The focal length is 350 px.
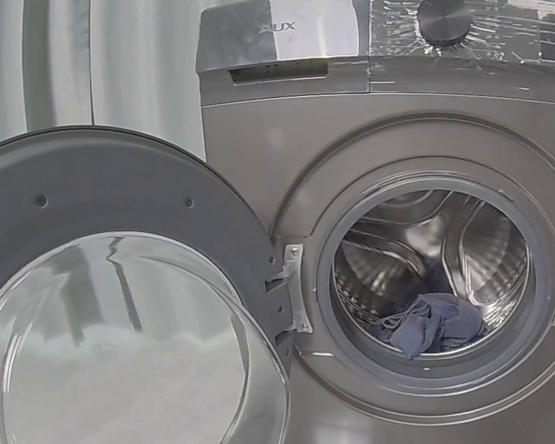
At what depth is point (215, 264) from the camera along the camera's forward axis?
37.5 cm

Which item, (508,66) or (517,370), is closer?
(508,66)

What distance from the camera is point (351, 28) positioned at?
1.235ft

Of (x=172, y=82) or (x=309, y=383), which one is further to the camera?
(x=172, y=82)

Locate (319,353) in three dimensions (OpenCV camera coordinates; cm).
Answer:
(5.6, 19.4, 50.7)

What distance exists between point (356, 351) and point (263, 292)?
0.177m

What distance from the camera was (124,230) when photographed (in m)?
0.306

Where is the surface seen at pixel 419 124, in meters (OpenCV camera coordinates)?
(0.156, -0.117, 0.386)

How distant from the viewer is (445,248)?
67.4 centimetres

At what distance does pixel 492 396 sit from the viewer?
42.2 centimetres

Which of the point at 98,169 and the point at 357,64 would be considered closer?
the point at 98,169

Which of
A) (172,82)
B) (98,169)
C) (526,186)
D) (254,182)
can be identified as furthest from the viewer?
(172,82)

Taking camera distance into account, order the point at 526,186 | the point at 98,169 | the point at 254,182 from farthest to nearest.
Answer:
the point at 254,182
the point at 526,186
the point at 98,169

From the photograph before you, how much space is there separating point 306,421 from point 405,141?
466mm

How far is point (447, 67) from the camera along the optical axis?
348mm

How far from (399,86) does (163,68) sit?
0.878 metres

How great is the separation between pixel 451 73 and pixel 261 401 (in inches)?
16.19

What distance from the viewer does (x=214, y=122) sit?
18.32 inches

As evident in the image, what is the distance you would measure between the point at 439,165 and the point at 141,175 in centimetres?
31.2

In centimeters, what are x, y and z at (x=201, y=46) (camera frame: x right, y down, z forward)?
(-10.1, -21.4, 43.9)

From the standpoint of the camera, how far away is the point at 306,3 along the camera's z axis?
0.394 meters

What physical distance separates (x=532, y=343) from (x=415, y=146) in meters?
0.320

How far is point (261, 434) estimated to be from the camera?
347 mm
